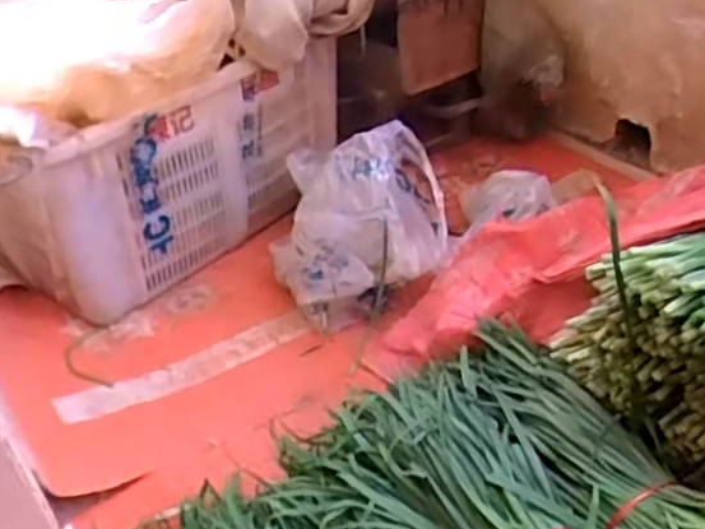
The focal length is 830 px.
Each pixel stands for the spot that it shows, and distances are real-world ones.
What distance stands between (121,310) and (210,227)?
200mm

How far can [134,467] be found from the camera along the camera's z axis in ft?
3.584

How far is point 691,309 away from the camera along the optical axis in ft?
2.208

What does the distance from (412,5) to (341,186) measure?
0.369 metres

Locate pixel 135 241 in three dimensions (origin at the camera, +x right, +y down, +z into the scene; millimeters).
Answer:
(-342, -36, 1325)

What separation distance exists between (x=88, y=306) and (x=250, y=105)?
1.373ft

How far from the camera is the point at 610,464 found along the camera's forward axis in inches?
29.05

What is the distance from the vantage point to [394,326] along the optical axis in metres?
1.264

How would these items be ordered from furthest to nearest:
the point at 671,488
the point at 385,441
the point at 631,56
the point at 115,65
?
the point at 631,56, the point at 115,65, the point at 385,441, the point at 671,488

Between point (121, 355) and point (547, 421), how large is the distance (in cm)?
73.8

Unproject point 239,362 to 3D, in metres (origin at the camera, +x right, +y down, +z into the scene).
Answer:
(-0.174, 0.151, 1.286)

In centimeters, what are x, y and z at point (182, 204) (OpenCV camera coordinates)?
(-27.2, -9.6, 134.4)

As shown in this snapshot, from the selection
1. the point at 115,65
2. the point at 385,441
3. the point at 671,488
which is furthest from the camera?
the point at 115,65

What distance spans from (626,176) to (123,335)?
101.2 cm

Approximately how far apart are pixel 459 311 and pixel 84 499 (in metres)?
0.527

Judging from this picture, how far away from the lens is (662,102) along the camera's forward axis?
1.424 metres

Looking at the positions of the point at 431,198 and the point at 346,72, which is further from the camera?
the point at 346,72

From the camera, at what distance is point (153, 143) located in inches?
49.09

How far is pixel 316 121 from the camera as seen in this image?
4.971ft

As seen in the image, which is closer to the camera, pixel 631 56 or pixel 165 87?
pixel 165 87

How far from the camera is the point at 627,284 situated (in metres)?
0.702

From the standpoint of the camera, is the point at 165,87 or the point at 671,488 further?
the point at 165,87

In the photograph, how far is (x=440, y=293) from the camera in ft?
4.133
